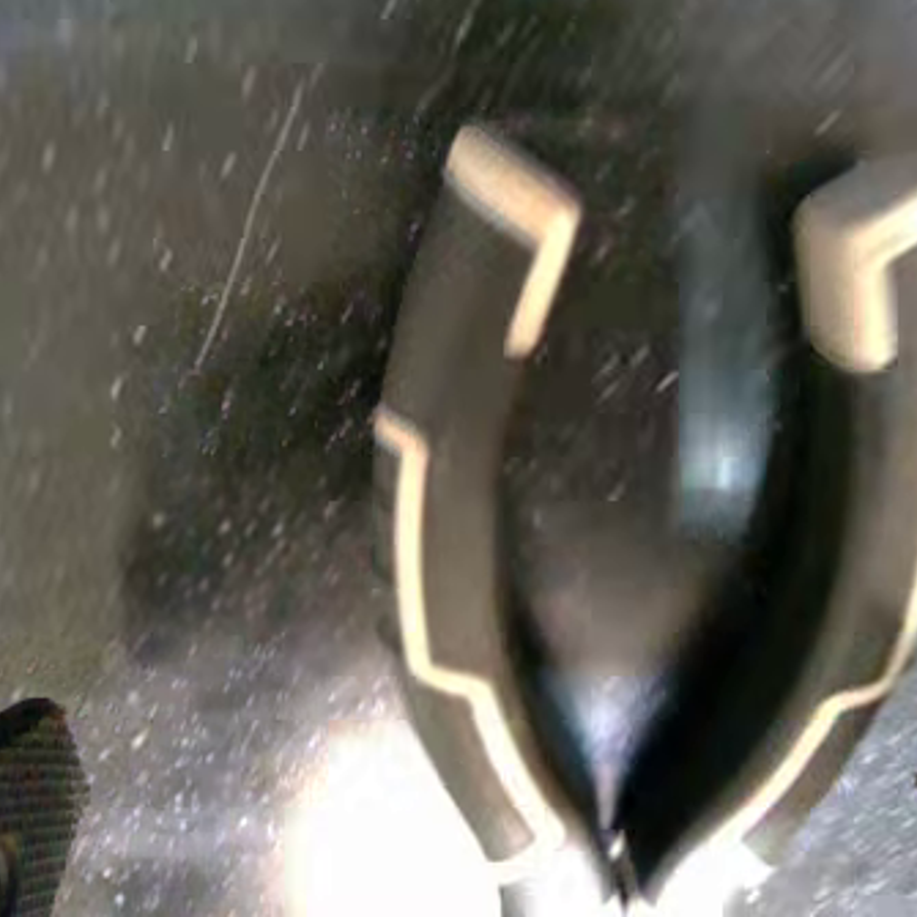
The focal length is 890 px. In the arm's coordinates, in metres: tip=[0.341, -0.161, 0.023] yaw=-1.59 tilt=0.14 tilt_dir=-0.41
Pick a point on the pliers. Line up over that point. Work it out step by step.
Pliers: pixel (453, 562)
Going straight down, the gripper lands at: (488, 716)
Gap right in the image: about -0.004 m
Gap up in the image: about 0.021 m
Image right, in the arm's axes = (cos(yaw), sin(yaw)) = (cos(-1.59), sin(-1.59)) = (-0.019, -1.000)
Image up, in the arm's axes = (-sin(yaw), cos(yaw)) = (1.000, -0.019)
Move = gap right * image right + gap up * image up = -0.004 * (-0.019, -1.000) + 0.021 * (1.000, -0.019) = (0.021, 0.004) m
Goal = tip + move = (0.341, -0.161) + (0.021, 0.004) = (0.362, -0.157) m
Distance to move = sqrt(0.021^2 + 0.004^2) = 0.021 m
Lined up already (within 0.02 m)? 0.021 >= 0.02, so no
